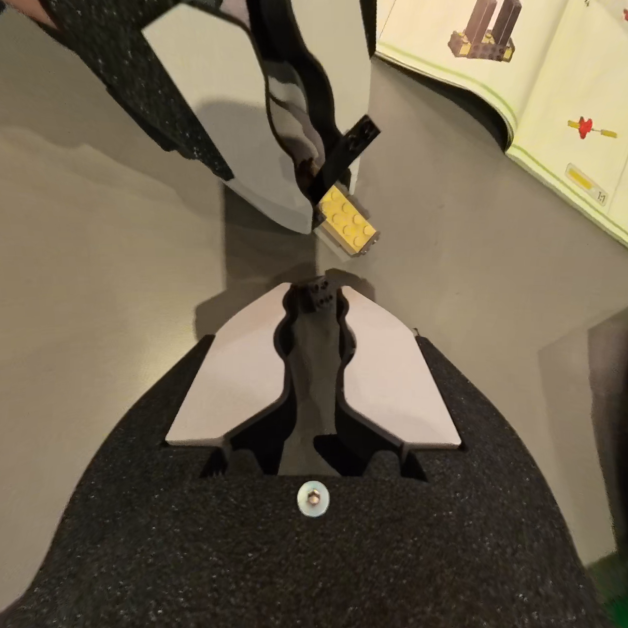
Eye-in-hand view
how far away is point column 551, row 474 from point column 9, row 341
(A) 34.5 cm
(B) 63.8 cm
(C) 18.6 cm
A

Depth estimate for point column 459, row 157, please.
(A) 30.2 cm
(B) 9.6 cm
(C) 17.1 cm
C

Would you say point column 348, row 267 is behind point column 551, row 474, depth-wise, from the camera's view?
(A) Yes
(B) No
B

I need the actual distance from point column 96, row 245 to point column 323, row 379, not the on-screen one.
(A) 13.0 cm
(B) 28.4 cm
A

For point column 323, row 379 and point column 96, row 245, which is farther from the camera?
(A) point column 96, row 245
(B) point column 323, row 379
B

